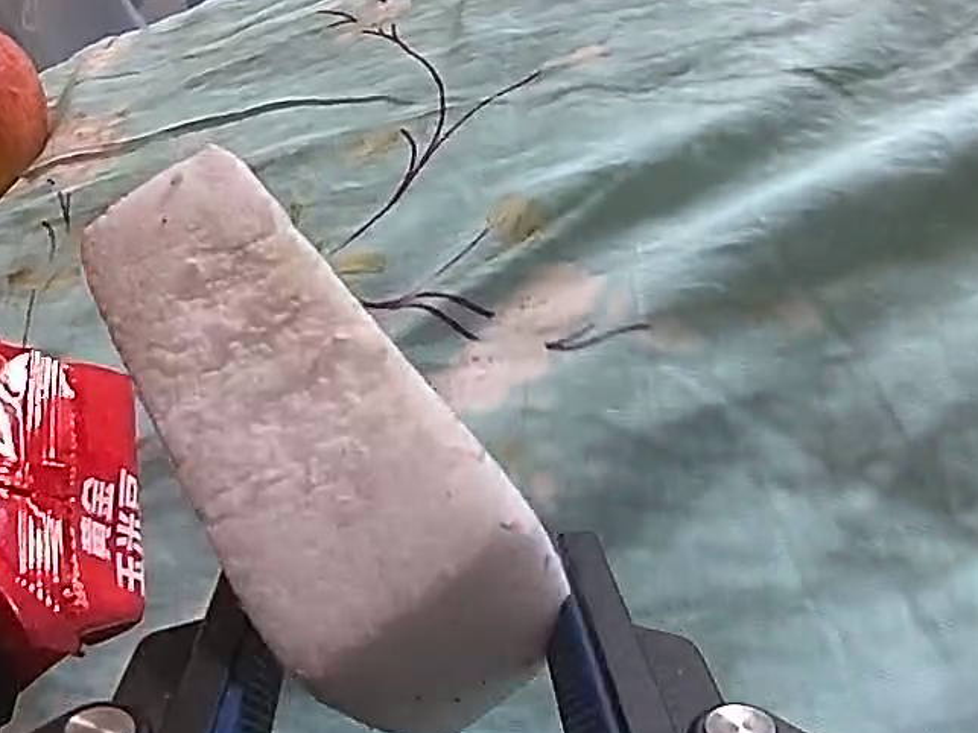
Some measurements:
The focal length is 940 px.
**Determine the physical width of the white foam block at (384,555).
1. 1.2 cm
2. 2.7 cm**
2

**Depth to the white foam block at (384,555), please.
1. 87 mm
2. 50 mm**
1

